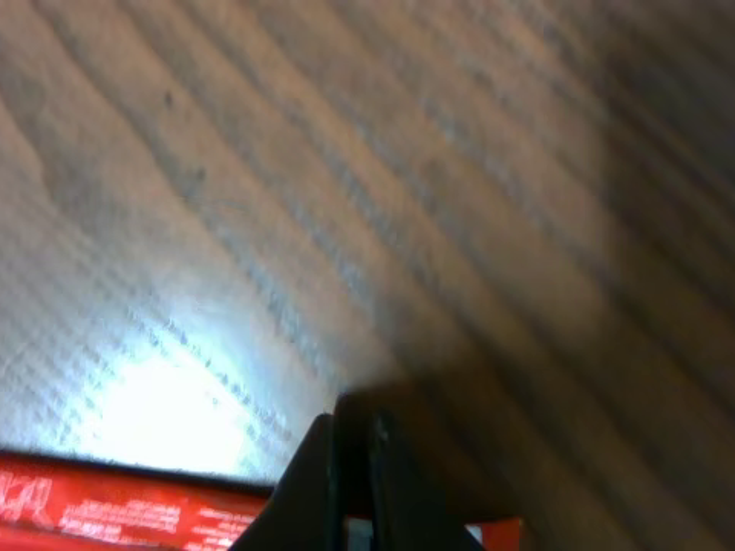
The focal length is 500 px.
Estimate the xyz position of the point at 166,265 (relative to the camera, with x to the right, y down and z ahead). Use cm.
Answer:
(-4.1, -0.2, 10.0)

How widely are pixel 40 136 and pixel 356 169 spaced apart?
0.221ft

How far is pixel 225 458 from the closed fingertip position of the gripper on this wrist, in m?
0.024

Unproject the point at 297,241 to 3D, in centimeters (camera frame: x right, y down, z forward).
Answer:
(-1.4, -0.7, 9.9)

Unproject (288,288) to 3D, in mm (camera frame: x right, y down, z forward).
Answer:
(-16, 3, 99)

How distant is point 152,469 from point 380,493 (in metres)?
0.059

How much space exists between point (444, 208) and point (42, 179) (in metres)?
0.084

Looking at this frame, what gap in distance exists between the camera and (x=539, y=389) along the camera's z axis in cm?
9.7

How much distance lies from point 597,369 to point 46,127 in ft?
0.400

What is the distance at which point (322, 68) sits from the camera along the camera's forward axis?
0.099 meters

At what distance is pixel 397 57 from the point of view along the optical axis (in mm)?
98

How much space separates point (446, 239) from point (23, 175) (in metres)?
0.089

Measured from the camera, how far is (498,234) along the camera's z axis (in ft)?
0.319

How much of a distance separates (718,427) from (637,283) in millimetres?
31

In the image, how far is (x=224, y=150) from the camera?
0.099m

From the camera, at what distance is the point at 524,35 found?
0.097m

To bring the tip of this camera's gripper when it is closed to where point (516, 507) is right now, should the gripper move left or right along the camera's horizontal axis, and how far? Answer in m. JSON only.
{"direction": "right", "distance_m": 0.034}

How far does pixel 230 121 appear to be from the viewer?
99 mm

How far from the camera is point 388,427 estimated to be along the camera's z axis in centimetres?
8.4

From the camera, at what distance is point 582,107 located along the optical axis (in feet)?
0.317

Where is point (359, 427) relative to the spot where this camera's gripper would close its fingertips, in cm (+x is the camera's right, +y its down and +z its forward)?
(0.3, -0.4, 0.3)
